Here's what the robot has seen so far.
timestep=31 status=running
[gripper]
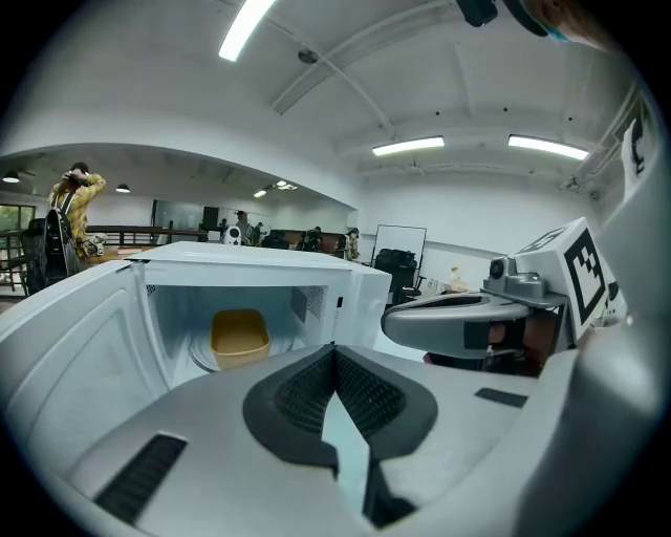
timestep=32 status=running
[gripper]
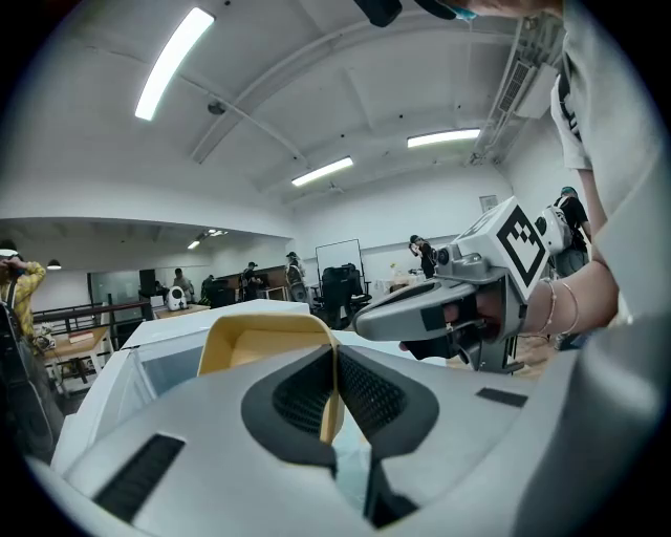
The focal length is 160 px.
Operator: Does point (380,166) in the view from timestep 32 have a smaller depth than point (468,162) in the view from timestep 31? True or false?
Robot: false
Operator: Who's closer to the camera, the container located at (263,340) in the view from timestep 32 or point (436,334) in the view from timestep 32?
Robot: point (436,334) in the view from timestep 32
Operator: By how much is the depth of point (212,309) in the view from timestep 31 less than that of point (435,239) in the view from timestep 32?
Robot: 2.73 m
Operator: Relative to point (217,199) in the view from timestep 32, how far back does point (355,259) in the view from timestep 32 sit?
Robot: 1.30 m
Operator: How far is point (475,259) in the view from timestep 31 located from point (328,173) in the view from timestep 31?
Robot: 3.59 m
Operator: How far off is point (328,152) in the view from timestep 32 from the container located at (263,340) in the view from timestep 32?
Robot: 3.46 m
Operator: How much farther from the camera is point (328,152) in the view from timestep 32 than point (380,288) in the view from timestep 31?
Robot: 2.38 m
